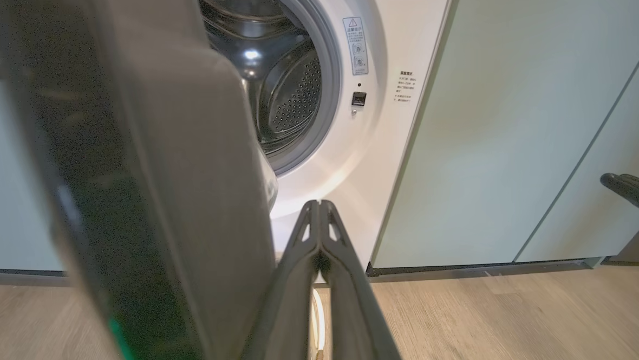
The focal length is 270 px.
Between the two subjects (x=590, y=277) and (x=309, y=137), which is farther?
(x=590, y=277)

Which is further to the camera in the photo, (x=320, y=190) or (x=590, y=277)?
(x=590, y=277)

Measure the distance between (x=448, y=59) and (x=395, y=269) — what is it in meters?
0.512

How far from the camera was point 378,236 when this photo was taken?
0.595 meters

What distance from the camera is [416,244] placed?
0.619 meters

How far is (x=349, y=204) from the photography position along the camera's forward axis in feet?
1.718

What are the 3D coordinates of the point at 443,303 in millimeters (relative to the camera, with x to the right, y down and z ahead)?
(319, 319, 689)

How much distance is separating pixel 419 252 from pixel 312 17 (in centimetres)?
54.6

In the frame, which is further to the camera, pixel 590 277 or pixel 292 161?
pixel 590 277

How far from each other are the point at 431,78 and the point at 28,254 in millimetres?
820

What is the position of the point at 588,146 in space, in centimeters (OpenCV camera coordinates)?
(56.5, -6.9, 53.1)

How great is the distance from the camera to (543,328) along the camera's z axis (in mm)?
661

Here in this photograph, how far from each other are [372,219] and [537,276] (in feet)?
2.158

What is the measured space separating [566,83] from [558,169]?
7.98 inches

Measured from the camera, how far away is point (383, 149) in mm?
461

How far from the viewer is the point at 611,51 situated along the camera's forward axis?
41.7 cm

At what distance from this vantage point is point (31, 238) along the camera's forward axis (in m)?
0.486

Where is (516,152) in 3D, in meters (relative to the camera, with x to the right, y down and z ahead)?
(0.384, -0.053, 0.509)

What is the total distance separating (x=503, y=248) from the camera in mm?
682

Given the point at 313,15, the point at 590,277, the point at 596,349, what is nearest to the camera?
the point at 313,15

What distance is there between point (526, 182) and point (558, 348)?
42.1cm

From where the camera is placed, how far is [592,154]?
547mm

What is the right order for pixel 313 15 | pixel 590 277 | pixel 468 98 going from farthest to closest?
pixel 590 277
pixel 468 98
pixel 313 15
